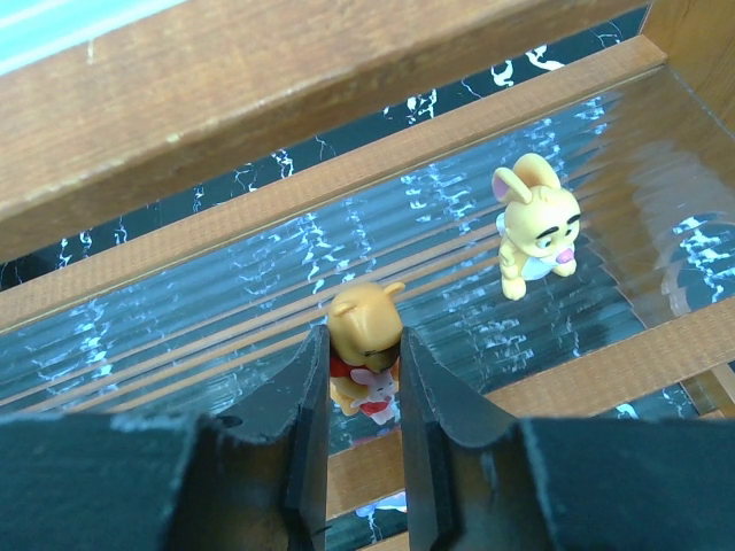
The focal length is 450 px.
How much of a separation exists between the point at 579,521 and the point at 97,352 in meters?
0.422

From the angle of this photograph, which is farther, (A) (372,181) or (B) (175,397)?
(B) (175,397)

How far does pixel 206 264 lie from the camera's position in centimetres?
38.6

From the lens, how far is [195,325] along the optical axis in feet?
1.203

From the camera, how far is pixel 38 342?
1.258ft

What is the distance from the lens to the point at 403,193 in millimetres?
380

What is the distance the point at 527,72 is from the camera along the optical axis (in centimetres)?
41.5

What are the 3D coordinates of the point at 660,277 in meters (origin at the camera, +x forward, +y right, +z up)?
(0.279, 0.181, 0.002)

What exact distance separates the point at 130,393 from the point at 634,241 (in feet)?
1.263

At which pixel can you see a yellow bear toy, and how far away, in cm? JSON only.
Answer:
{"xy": [368, 321], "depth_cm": 13.4}

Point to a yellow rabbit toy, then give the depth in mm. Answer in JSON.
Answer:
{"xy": [531, 235], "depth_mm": 145}

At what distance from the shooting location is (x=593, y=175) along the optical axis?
0.300 m

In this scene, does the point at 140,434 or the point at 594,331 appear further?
the point at 594,331

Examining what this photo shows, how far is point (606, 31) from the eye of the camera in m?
0.418

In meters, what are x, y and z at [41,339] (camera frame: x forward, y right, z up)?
(0.384, -0.285, -0.051)

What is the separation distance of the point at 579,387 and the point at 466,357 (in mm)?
162

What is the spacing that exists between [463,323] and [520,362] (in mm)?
48

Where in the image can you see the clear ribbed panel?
(172, 333)

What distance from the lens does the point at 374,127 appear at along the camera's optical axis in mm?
414

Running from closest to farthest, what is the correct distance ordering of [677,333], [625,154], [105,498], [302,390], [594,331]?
[105,498]
[302,390]
[677,333]
[625,154]
[594,331]
